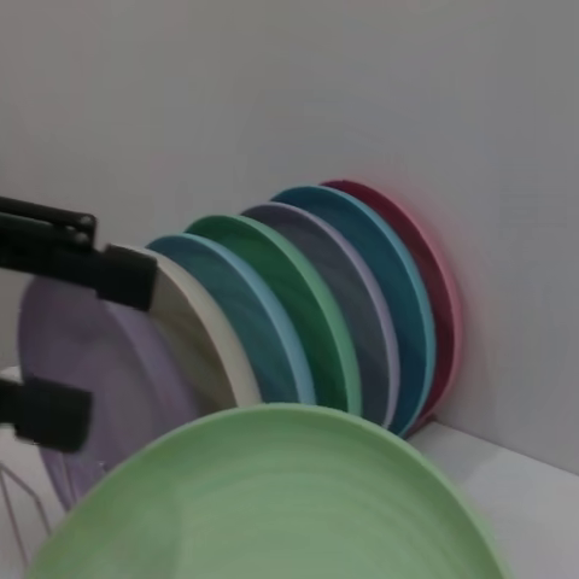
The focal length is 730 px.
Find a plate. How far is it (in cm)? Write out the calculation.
Location: (331, 253)
Endpoints: (283, 204), (396, 393)
Size in pixels = √((396 - 283)² + (393 - 204)²) = 220 px
Physical size ≈ 14.1 cm
Depth = focal length · physical size / size in pixels = 730 · 14.1 / 220 = 46.8 cm
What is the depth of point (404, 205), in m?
0.495
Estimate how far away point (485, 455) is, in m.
0.527
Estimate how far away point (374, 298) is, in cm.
44.3
